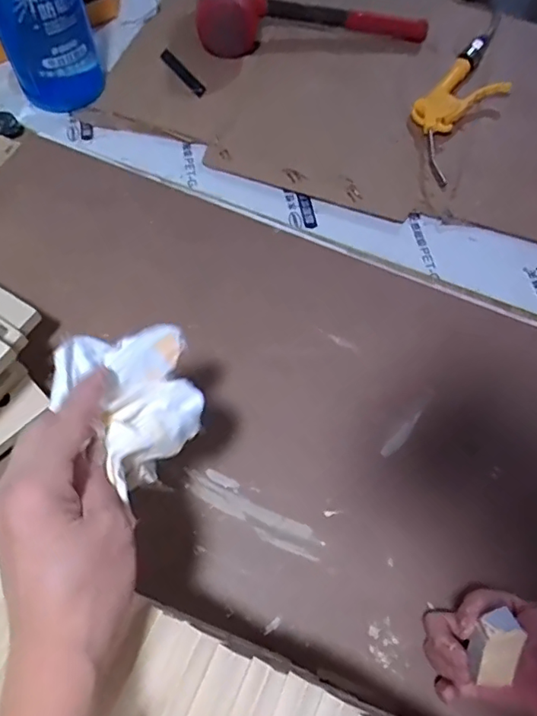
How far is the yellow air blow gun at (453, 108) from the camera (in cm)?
68.0
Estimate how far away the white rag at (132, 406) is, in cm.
31.7
